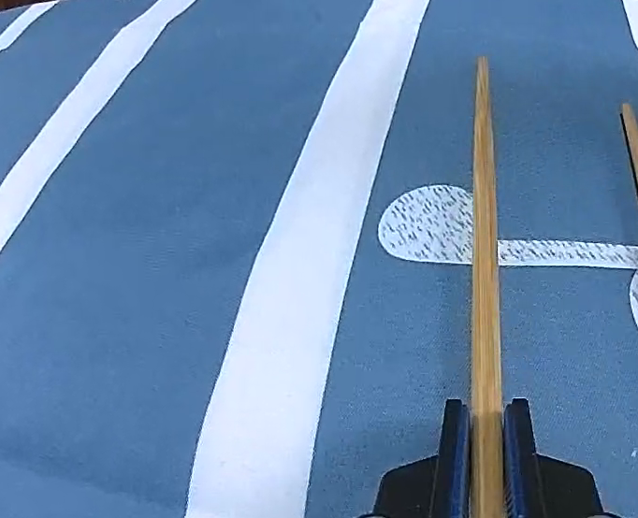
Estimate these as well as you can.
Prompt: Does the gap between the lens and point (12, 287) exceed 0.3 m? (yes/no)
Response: no

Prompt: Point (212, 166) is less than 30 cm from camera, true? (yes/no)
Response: yes

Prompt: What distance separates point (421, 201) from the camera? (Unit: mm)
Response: 174 mm

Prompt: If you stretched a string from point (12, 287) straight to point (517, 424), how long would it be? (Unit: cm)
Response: 16.2 cm

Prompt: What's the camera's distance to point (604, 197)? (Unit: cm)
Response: 16.6 cm

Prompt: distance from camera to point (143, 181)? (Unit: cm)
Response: 19.9 cm

